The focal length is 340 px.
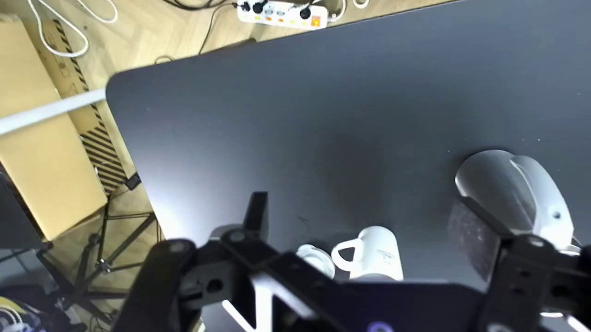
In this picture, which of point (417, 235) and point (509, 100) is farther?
point (417, 235)

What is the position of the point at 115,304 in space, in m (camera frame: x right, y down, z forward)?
(-1.073, 0.806, 2.001)

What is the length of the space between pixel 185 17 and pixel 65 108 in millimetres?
568

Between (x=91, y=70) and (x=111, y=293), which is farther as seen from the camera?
(x=111, y=293)

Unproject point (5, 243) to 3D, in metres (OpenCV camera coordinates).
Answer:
(-1.197, 0.313, 1.394)

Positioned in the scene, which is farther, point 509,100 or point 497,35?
point 509,100

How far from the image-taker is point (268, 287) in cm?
9.2

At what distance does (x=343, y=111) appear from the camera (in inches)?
21.13

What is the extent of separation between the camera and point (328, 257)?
66.3 cm

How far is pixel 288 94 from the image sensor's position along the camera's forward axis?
1.784ft

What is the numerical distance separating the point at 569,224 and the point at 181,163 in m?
0.585

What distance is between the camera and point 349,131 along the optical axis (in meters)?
0.549

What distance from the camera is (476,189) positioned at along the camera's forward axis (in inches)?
18.18

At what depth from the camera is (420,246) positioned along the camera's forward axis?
0.619m

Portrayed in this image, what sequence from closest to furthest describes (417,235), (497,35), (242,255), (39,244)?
(242,255)
(497,35)
(417,235)
(39,244)

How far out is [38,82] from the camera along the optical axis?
138.8 cm

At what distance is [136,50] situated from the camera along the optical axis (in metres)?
1.445

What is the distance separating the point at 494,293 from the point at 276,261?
0.055 metres

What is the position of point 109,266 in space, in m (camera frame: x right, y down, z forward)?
(-0.925, 0.488, 1.674)

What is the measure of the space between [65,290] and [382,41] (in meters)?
2.446

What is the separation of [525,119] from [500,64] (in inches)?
3.54

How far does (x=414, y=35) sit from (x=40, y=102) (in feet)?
5.014

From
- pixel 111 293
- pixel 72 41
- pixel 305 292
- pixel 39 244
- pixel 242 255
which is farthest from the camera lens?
pixel 111 293
